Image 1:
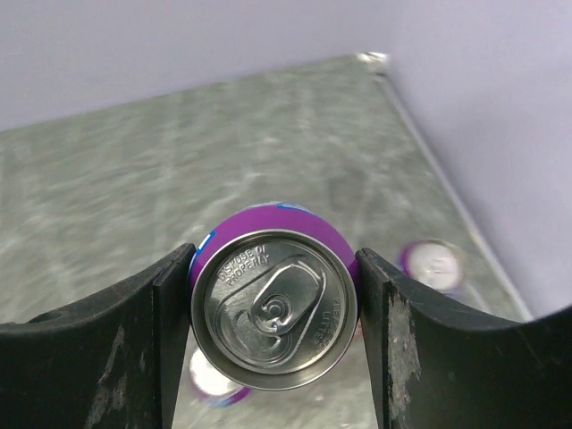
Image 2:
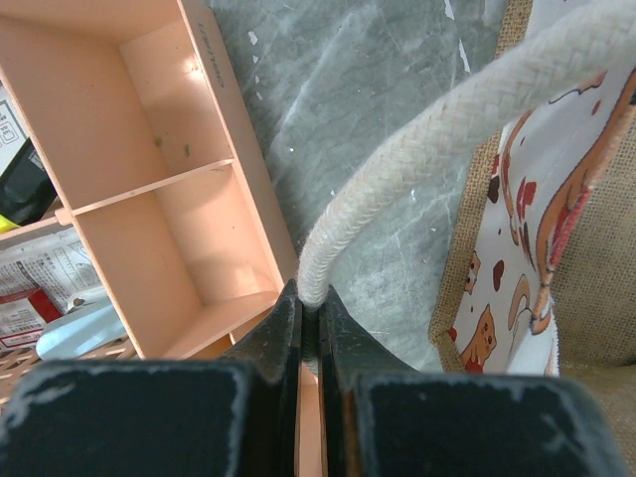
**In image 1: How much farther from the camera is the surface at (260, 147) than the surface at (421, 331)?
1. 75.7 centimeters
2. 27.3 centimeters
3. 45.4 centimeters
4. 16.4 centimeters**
3

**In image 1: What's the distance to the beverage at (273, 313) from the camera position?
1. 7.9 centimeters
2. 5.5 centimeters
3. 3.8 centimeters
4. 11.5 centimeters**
4

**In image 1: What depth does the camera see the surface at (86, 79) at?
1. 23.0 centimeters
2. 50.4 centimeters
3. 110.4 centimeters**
2

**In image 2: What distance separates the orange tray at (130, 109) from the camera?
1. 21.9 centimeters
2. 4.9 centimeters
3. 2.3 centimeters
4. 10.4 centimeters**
1

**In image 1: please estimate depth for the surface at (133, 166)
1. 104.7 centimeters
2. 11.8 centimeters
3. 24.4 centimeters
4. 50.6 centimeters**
4

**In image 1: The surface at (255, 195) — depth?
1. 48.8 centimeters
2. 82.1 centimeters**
1

